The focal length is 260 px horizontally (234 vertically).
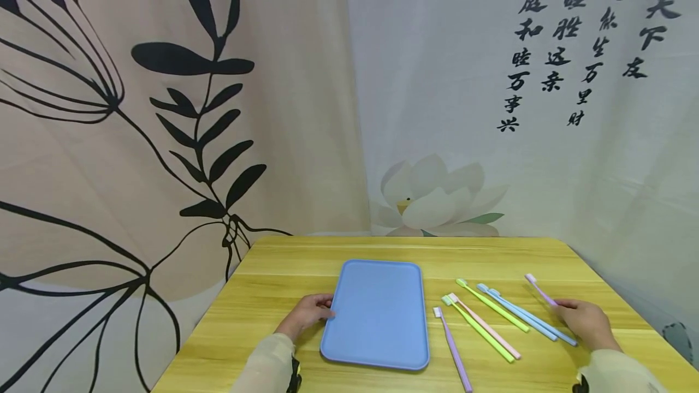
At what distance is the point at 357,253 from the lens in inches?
31.74

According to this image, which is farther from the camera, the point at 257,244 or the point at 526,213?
the point at 257,244

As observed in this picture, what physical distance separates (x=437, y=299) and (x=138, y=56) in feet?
2.819

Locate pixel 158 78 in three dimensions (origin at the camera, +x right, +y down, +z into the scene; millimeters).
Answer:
(-404, -272, 540)

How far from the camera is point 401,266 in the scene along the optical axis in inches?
29.06

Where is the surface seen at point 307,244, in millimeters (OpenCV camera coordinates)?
(-153, 172, 858)

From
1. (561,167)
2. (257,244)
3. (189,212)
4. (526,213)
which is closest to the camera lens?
(189,212)

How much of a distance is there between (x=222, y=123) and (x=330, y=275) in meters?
0.529

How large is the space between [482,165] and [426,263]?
0.342 metres

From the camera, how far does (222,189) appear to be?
0.730 metres

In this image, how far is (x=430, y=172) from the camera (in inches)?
29.18

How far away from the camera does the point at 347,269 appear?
730 millimetres

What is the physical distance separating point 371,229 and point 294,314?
409 millimetres

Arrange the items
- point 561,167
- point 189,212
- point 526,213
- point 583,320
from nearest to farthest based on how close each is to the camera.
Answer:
1. point 583,320
2. point 189,212
3. point 561,167
4. point 526,213

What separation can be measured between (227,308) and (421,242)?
22.93 inches

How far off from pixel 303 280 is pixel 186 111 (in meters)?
0.544

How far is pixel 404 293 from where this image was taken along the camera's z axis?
648 millimetres

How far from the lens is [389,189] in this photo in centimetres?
77.6

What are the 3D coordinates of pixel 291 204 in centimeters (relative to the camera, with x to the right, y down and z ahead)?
(-20.1, 2.7, 83.1)

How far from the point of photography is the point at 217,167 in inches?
27.52

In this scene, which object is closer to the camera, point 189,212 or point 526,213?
point 189,212

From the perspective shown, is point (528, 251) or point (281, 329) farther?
point (528, 251)

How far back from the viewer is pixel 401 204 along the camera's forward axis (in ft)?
2.650
